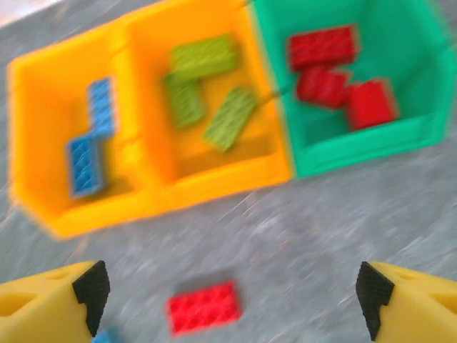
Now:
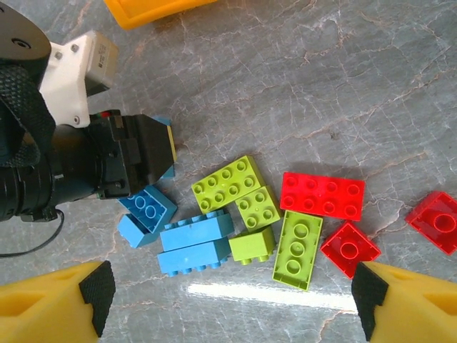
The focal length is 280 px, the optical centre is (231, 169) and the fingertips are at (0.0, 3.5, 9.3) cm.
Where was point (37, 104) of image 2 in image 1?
out of view
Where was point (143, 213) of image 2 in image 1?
out of view
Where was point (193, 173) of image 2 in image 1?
out of view
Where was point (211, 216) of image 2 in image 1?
out of view
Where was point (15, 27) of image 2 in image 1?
out of view
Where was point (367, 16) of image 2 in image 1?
[301, 222]
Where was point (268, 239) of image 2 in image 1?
out of view
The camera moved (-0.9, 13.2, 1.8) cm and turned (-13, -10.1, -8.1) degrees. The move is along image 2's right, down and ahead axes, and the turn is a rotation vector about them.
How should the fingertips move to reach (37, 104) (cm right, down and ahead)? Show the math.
In image 1: out of view, so can't triangulate
Estimated depth ≈ 12.5 cm
Right of the camera = (x − centre x) × depth ÷ focal length = (37 − 231) × 12.5 ÷ 280 = -8.7 cm
Down from the camera = (y − centre y) × depth ÷ focal length = (104 − 169) × 12.5 ÷ 280 = -2.9 cm
Offset = (right, down, depth) − fingertips = (-8.7, -2.9, 12.5) − (0.0, 3.5, 9.3) = (-8.7, -6.4, 3.2) cm
Is that point where the fingertips would close? no
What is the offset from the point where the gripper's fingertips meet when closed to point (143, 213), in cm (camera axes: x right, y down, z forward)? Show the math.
In image 1: out of view, so can't triangulate
Estimated depth ≈ 29.6 cm
Right of the camera = (x − centre x) × depth ÷ focal length = (143 − 231) × 29.6 ÷ 280 = -9.3 cm
Down from the camera = (y − centre y) × depth ÷ focal length = (213 − 169) × 29.6 ÷ 280 = 4.7 cm
Offset = (right, down, depth) − fingertips = (-9.3, 4.7, 29.6) − (0.0, 3.5, 9.3) = (-9.3, 1.2, 20.3) cm
Is that point where the fingertips would close? no
